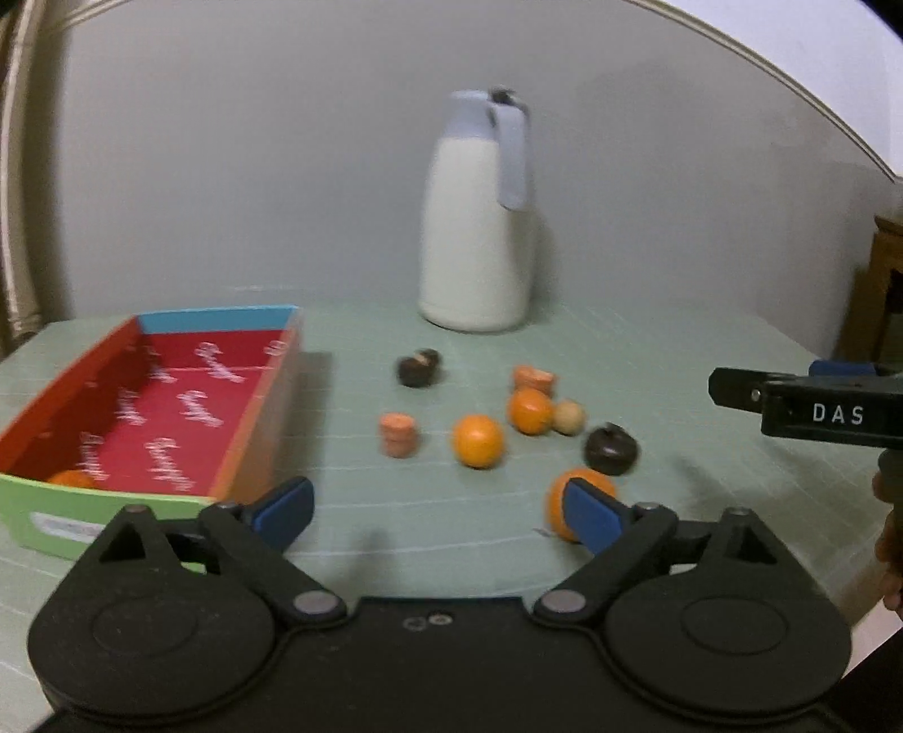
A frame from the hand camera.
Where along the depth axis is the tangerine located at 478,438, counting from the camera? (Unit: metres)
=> The tangerine located at 478,438 sits about 0.245 m away.
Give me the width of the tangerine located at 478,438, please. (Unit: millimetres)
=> Looks like 31 mm.
